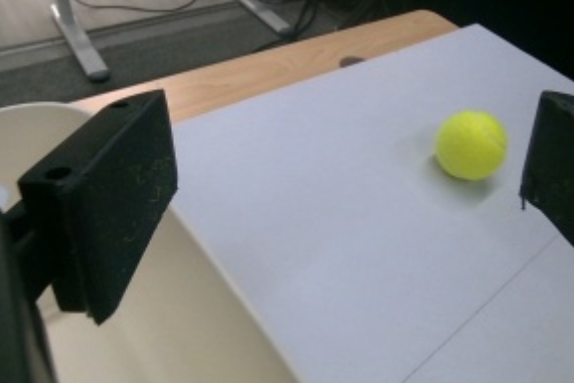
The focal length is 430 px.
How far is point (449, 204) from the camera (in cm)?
40.4
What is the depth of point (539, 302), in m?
0.343
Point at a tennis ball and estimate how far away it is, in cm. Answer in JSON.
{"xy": [471, 144], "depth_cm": 39.1}
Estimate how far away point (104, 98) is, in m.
0.463
